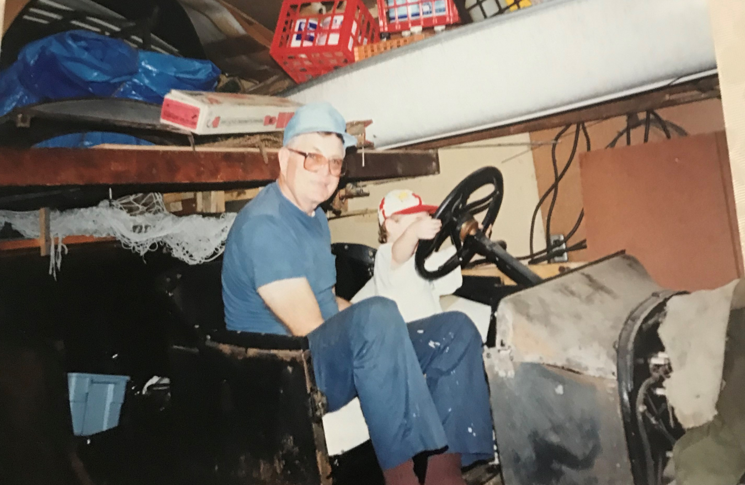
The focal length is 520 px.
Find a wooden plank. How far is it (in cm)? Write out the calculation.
Location: (592, 112)
Endpoints: (409, 148), (717, 87)
Size in pixels = sqrt((717 - 409)^2 + (148 - 87)^2) = 314 px
Real size: about 151.0 cm
Depth = focal length * real size / size in pixels = 520 * 151.0 / 314 = 250.1 cm
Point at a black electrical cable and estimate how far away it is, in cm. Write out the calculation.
Location: (555, 188)
Endpoints: (534, 257), (579, 123)
Size in pixels = sqrt((579 - 534)^2 + (257 - 123)^2) = 141 px
Real size: about 74.9 cm
Depth = focal length * real size / size in pixels = 520 * 74.9 / 141 = 276.2 cm
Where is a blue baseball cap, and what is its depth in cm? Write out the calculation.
Location: (318, 123)
Endpoints: (289, 120), (346, 125)
Size in pixels = sqrt((346 - 289)^2 + (125 - 120)^2) = 57 px
Real size: about 22.3 cm
Depth = focal length * real size / size in pixels = 520 * 22.3 / 57 = 203.4 cm
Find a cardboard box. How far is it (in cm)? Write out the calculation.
Location: (225, 112)
Endpoints: (160, 110), (294, 113)
Size in pixels = sqrt((294 - 160)^2 + (113 - 110)^2) = 134 px
Real size: about 52.9 cm
Depth = focal length * real size / size in pixels = 520 * 52.9 / 134 = 205.3 cm
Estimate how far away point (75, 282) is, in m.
2.89
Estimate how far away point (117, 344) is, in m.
3.02
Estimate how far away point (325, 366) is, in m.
1.65
